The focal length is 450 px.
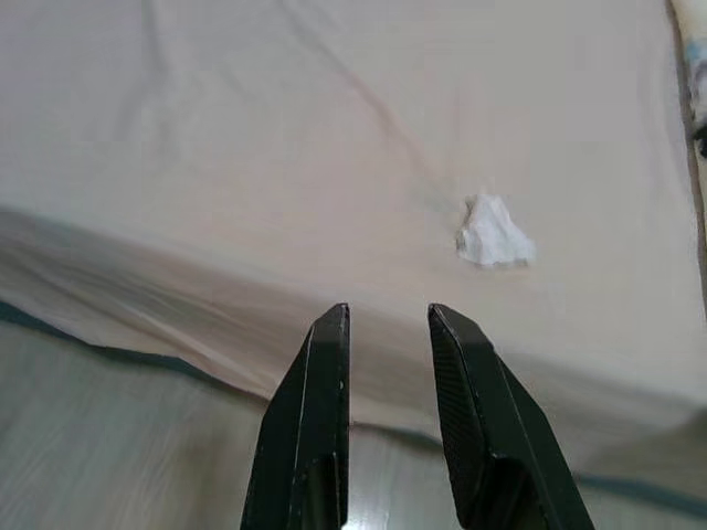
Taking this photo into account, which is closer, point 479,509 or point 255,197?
point 479,509

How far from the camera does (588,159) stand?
20.58 inches

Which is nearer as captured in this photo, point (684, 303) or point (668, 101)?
point (684, 303)

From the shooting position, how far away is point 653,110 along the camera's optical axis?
587 mm

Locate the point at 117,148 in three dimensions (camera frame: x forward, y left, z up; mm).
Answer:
(445, 236, 112)

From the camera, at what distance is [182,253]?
403 millimetres

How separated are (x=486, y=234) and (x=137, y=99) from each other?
0.392 meters

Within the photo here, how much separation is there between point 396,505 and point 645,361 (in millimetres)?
492

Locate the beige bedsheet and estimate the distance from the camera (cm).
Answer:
[331, 131], 48.8 cm

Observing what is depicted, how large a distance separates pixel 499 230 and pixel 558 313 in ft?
0.316

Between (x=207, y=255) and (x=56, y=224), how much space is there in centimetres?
14.1

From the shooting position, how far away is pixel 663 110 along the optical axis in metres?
0.591

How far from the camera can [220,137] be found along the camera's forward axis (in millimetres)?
465

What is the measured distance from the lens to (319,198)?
0.445 m

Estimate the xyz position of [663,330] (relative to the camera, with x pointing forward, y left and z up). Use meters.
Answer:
(0.420, -0.289, -0.065)

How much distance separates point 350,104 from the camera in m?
0.512

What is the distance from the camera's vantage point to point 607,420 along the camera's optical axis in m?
0.426
